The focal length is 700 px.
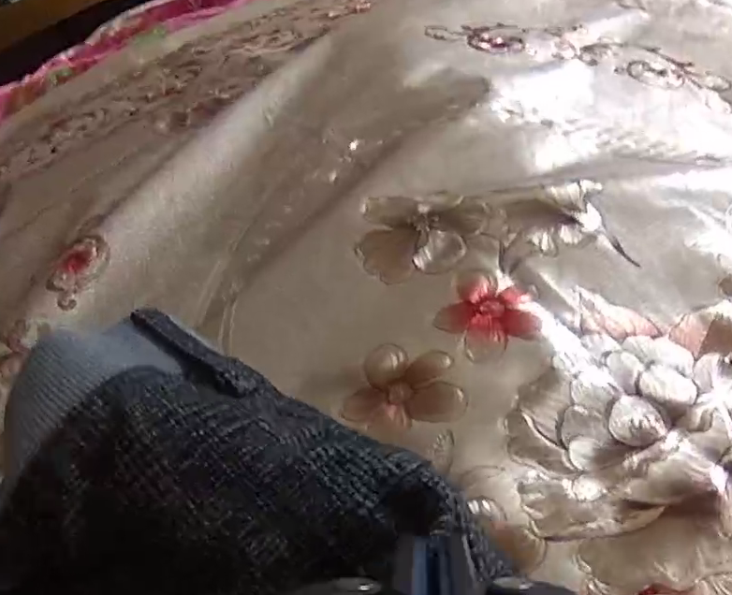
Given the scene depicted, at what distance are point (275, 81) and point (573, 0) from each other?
0.753ft

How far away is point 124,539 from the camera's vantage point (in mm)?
152

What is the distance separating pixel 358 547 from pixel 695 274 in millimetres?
191

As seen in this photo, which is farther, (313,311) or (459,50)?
(459,50)

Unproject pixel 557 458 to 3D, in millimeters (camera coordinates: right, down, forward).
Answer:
(59, 49, 206)

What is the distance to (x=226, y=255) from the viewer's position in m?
0.31

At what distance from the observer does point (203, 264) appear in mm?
315

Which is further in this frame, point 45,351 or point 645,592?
point 45,351

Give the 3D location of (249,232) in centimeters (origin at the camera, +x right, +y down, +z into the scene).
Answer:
(-5.4, -3.1, 31.9)

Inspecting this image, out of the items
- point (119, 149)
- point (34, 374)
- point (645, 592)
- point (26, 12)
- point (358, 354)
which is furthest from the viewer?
point (26, 12)

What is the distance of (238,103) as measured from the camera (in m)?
0.40

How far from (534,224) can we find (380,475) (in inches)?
6.49

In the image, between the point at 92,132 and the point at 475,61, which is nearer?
the point at 475,61

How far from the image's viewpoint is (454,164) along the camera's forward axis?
0.31m

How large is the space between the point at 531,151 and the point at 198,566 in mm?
247

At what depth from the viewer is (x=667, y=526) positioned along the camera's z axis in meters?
0.18

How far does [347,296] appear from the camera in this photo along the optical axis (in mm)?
264

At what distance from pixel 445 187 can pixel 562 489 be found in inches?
5.86

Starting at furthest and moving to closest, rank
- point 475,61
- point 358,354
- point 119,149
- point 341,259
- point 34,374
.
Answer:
1. point 119,149
2. point 475,61
3. point 341,259
4. point 358,354
5. point 34,374

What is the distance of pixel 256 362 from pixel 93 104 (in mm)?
390

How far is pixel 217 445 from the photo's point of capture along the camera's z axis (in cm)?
16.2

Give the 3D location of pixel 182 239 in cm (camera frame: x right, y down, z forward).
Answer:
(-8.9, -2.9, 32.9)

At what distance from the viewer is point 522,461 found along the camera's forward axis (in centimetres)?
20.6
